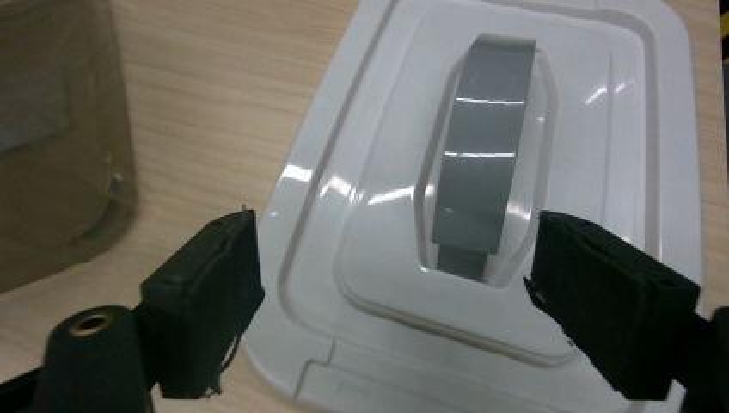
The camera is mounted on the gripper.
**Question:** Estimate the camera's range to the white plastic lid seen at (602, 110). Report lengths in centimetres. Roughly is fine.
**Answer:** Around 18 centimeters

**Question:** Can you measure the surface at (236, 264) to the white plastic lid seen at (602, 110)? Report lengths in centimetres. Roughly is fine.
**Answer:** Around 19 centimeters

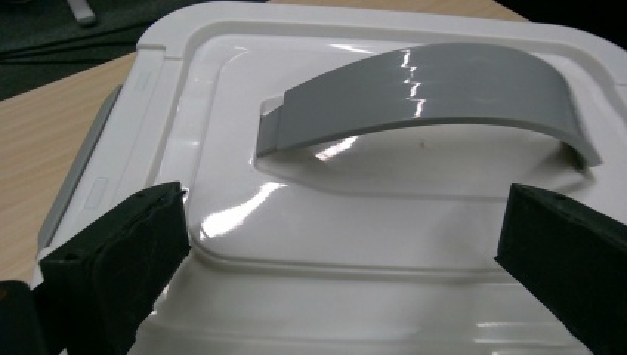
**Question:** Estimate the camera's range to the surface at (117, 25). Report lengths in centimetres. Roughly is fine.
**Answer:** Around 137 centimeters

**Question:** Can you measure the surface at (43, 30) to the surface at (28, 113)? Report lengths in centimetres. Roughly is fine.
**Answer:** Around 145 centimeters

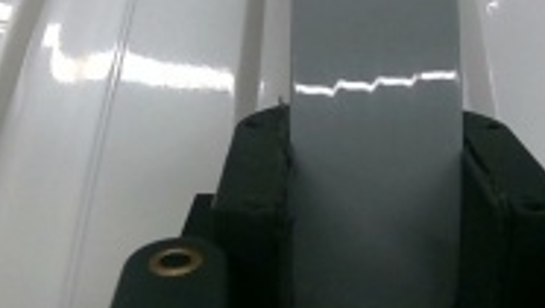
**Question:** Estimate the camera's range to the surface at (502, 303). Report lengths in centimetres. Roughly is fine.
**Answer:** Around 8 centimeters

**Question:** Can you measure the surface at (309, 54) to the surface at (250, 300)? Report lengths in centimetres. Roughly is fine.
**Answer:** Around 4 centimeters

